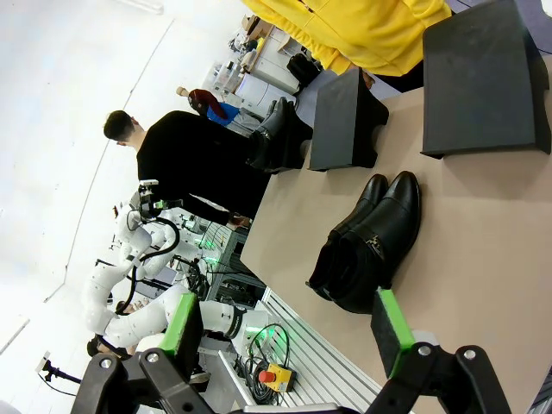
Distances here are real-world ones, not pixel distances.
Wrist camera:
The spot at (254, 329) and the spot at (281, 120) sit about 0.762 meters from each other.
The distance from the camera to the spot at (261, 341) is 1.102 meters.
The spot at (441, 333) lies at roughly 0.385 meters from the camera.
